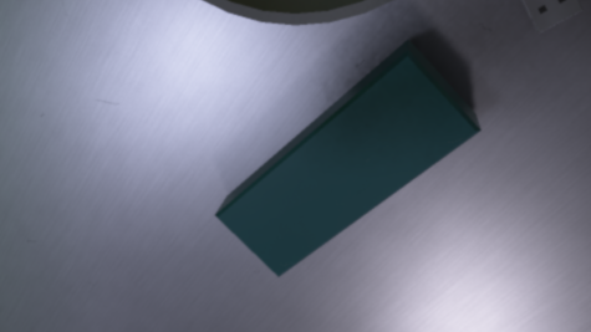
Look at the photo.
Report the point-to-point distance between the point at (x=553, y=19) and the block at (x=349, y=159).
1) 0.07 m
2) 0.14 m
1
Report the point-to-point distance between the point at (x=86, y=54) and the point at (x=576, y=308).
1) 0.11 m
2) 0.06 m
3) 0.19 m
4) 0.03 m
3
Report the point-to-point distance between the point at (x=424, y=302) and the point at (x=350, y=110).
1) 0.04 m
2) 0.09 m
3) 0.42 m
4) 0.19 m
2
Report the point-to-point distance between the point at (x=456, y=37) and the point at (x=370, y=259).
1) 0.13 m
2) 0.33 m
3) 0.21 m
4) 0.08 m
4
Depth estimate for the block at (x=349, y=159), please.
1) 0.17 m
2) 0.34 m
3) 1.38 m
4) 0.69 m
1
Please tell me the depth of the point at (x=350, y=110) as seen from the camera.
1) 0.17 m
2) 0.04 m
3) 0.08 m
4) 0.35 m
1
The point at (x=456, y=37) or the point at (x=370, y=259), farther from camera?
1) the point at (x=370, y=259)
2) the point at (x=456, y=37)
1
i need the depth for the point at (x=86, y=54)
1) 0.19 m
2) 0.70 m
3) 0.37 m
1
